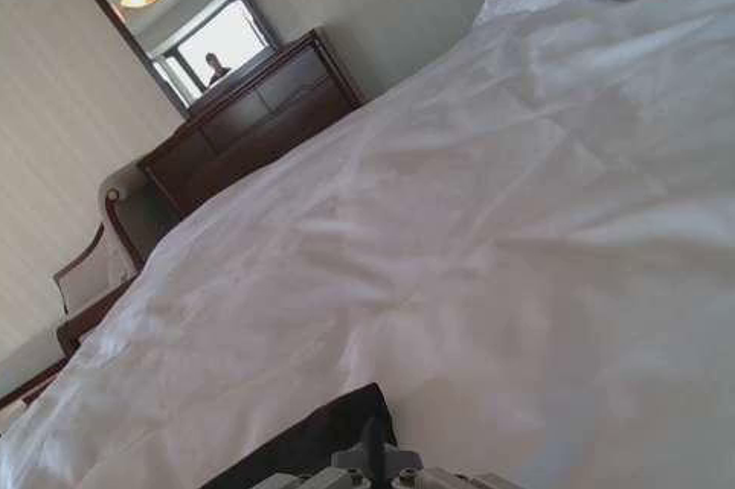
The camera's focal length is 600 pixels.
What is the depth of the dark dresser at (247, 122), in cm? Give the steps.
True size ≈ 114.5 cm
Edges: (154, 182), (337, 66)
Size in pixels = √((337 - 154)² + (182 - 66)²) = 217 px
Depth = focal length · true size / size in pixels = 600 · 114.5 / 217 = 316.6 cm
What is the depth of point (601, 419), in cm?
24.6
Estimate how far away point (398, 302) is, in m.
0.474
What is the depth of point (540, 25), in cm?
88.0
